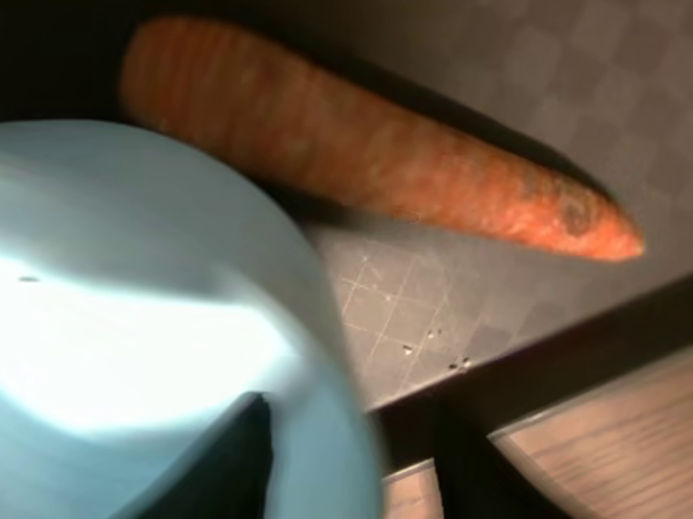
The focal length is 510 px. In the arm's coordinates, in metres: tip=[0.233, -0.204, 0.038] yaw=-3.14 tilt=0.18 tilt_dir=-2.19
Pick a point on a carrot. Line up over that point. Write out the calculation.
Carrot: at (218, 87)
Spot straight below the gripper: (326, 316)
Error right in the picture ≈ -0.023 m
Error up in the picture ≈ 0.059 m
Picture right, in the arm's axes = (cos(yaw), sin(yaw)) = (cos(-3.14), sin(-3.14)) = (-1.000, -0.002)
Picture up, in the arm's axes = (-sin(yaw), cos(yaw)) = (0.002, -1.000)
Move = error right * picture right + error up * picture up = -0.023 * (-1.000, -0.002) + 0.059 * (0.002, -1.000) = (0.023, -0.059) m
Goal = tip + move = (0.233, -0.204) + (0.023, -0.059) = (0.256, -0.263) m
Length of the move = sqrt(0.023^2 + (-0.059)^2) = 0.063 m
Lined up before moving (within 0.02 m)? 0.063 >= 0.02, so no
